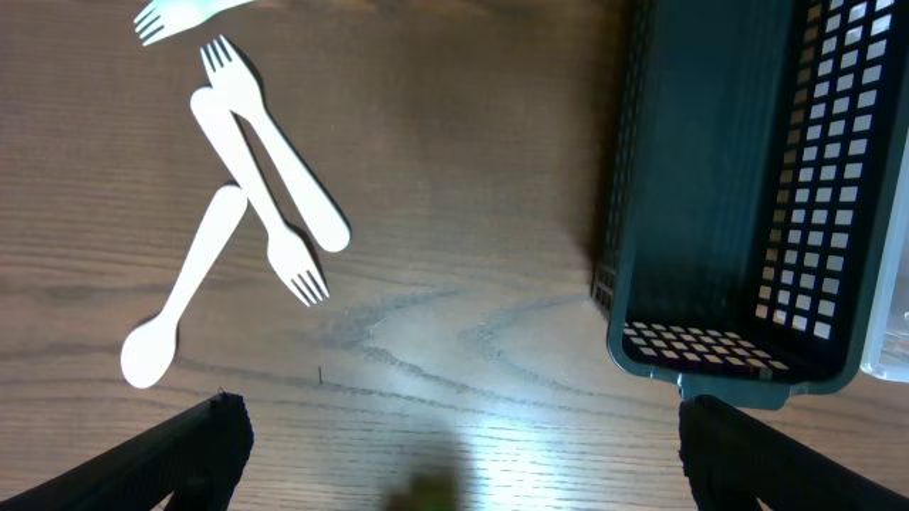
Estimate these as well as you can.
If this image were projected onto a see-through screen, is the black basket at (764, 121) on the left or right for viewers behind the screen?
Left
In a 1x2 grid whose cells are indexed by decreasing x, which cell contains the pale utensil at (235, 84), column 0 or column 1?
Column 1
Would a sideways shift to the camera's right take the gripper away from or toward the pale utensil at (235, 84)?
Away from
